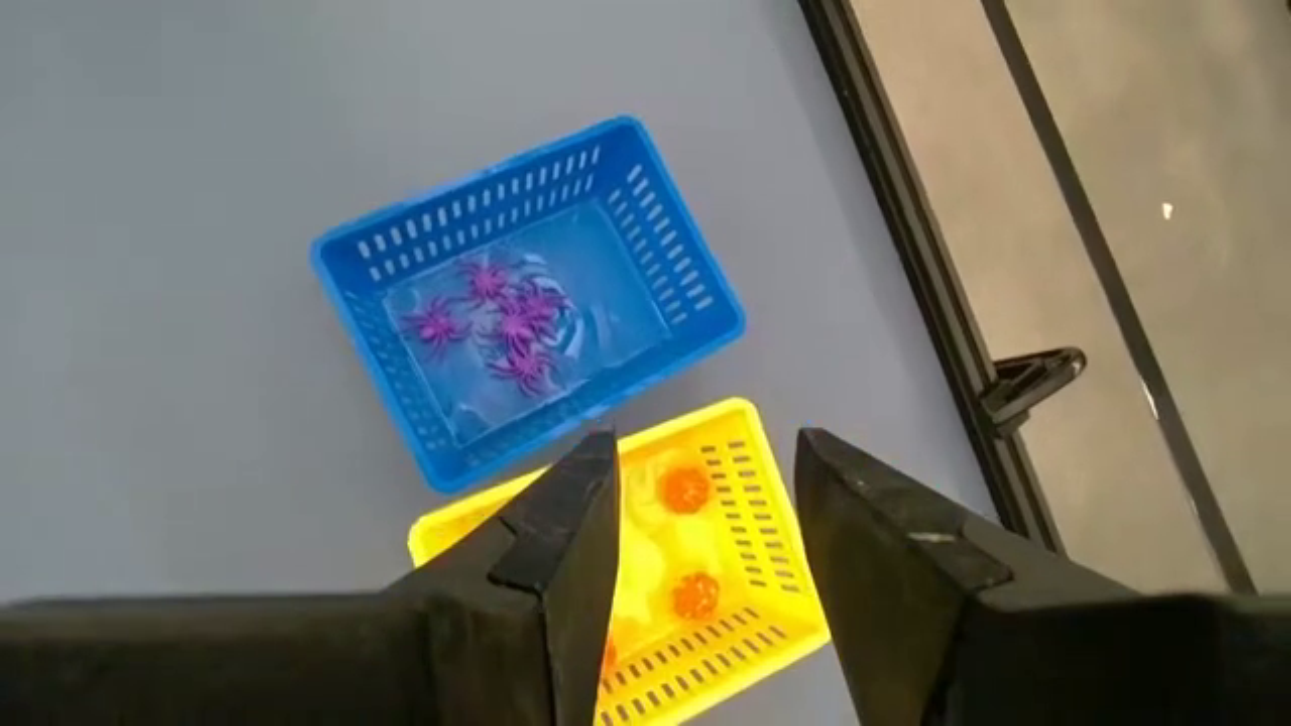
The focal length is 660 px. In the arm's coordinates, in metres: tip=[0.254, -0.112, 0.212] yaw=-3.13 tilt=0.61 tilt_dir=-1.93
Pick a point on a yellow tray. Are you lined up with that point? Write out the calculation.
Yellow tray: at (688, 662)
Going straight down, the gripper lands at: (549, 488)
Offset right in the picture ~ 0.063 m
Offset up in the picture ~ -0.077 m
Picture right, in the arm's axes = (cos(yaw), sin(yaw)) = (cos(-3.13), sin(-3.13)) = (-1.000, -0.012)
Picture up, in the arm's axes = (-sin(yaw), cos(yaw)) = (0.012, -1.000)
Move = offset right * picture right + offset up * picture up = 0.063 * (-1.000, -0.012) + (-0.077) * (0.012, -1.000) = (-0.064, 0.076) m
New position = tip + move = (0.254, -0.112) + (-0.064, 0.076) = (0.190, -0.036) m
Length of the move = sqrt((-0.064)**2 + 0.076**2) = 0.099 m
Lined up (within 0.02 m)? 0.099 >= 0.02, so no
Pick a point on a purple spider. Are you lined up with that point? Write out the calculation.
Purple spider: at (527, 366)
Going straight down, the gripper lands at: (549, 488)
Offset right in the picture ~ -0.013 m
Offset up in the picture ~ 0.058 m
Picture right, in the arm's axes = (cos(yaw), sin(yaw)) = (cos(-3.13), sin(-3.13)) = (-1.000, -0.012)
Picture up, in the arm's axes = (-sin(yaw), cos(yaw)) = (0.012, -1.000)
Move = offset right * picture right + offset up * picture up = -0.013 * (-1.000, -0.012) + 0.058 * (0.012, -1.000) = (0.014, -0.058) m
New position = tip + move = (0.254, -0.112) + (0.014, -0.058) = (0.268, -0.170) m
Length of the move = sqrt(0.014**2 + (-0.058)**2) = 0.060 m
Lined up (within 0.02 m)? 0.060 >= 0.02, so no
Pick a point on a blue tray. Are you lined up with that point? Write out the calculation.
Blue tray: at (567, 228)
Going straight down, the gripper lands at: (549, 488)
Offset right in the picture ~ 0.005 m
Offset up in the picture ~ 0.130 m
Picture right, in the arm's axes = (cos(yaw), sin(yaw)) = (cos(-3.13), sin(-3.13)) = (-1.000, -0.012)
Picture up, in the arm's axes = (-sin(yaw), cos(yaw)) = (0.012, -1.000)
Move = offset right * picture right + offset up * picture up = 0.005 * (-1.000, -0.012) + 0.130 * (0.012, -1.000) = (-0.003, -0.130) m
New position = tip + move = (0.254, -0.112) + (-0.003, -0.130) = (0.251, -0.242) m
Length of the move = sqrt((-0.003)**2 + (-0.130)**2) = 0.130 m
Lined up (within 0.02 m)? 0.130 >= 0.02, so no
